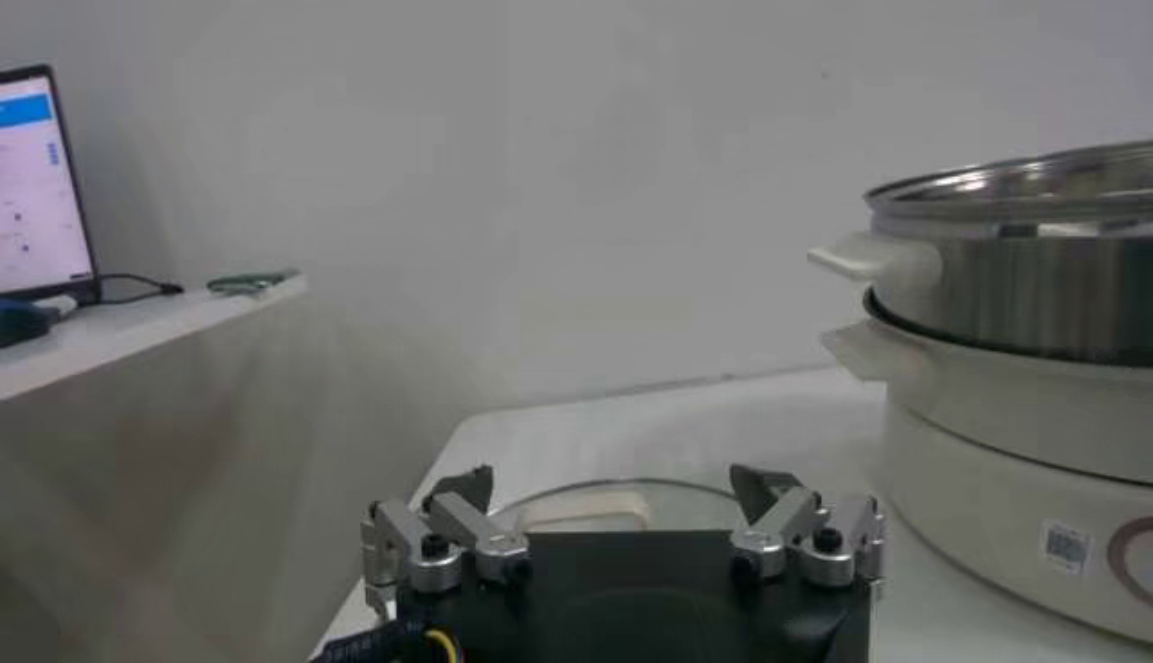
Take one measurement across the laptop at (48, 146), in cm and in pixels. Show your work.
Real span ≈ 24.3 cm
Endpoints: (48, 67), (48, 287)
Span in pixels = 287 − 67 = 220 px
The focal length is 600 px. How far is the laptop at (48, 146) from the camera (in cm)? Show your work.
Distance = focal length × real span ÷ span in pixels = 600 × 24.3 ÷ 220 = 66.3 cm
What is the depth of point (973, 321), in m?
0.292
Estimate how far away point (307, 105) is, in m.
0.673
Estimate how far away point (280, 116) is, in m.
0.680
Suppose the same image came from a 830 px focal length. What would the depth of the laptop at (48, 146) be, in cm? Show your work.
Distance = focal length × real span ÷ span in pixels = 830 × 24.3 ÷ 220 = 91.7 cm
